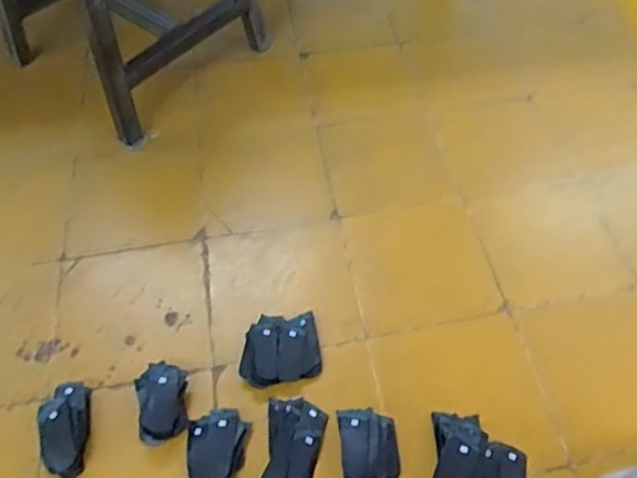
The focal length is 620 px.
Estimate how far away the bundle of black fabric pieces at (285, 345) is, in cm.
81.2
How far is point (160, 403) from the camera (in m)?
0.740
